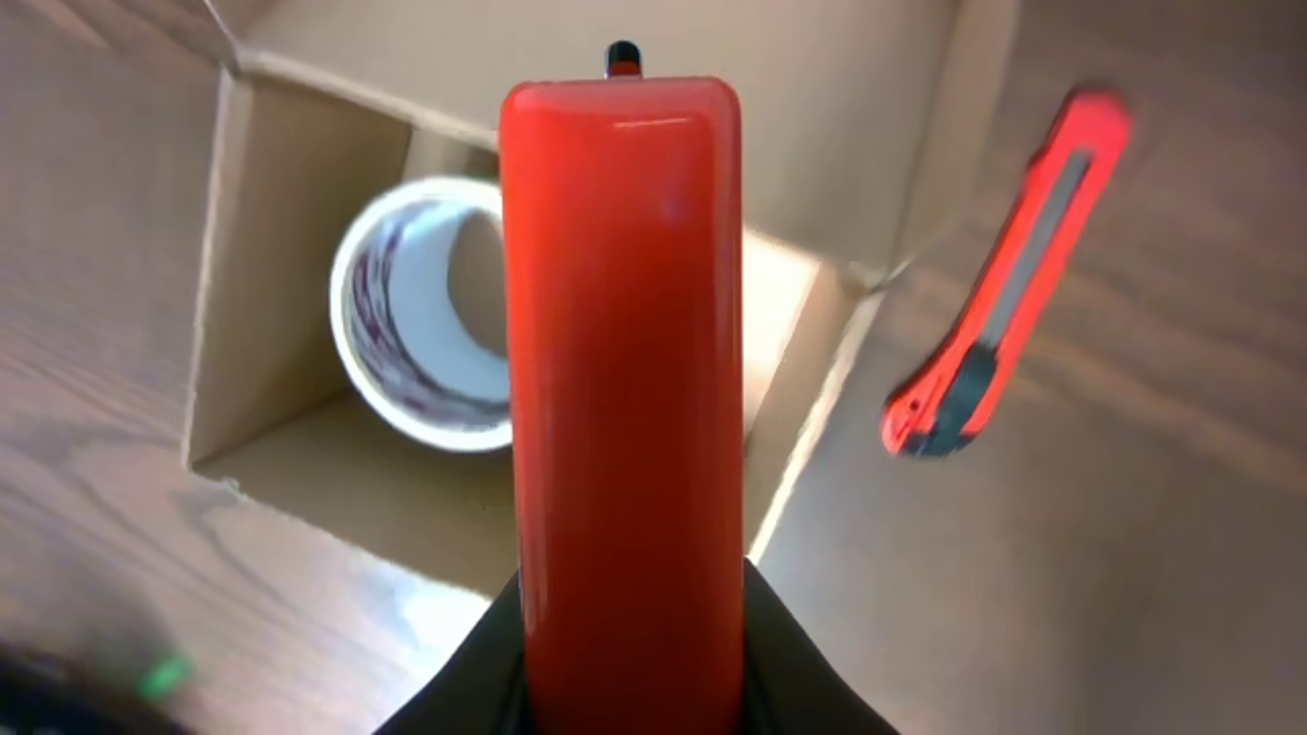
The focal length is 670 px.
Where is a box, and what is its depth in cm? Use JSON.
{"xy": [364, 82], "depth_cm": 18.3}
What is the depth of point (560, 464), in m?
0.06
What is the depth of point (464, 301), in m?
0.30
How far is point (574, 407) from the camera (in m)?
0.06
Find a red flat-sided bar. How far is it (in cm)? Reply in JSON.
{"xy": [619, 145], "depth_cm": 5.9}
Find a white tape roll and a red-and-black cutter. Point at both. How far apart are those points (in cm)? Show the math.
White tape roll: pixel (429, 376), depth ≈ 25.0 cm
Red-and-black cutter: pixel (942, 405), depth ≈ 26.3 cm
Offset in the image plane ≈ 20.0 cm
Depth offset = 26.3 − 25.0 = 1.3 cm
Total distance = √(offset in the image plane² + depth offset²) = √(20.0² + 1.3²) = 20.0 cm
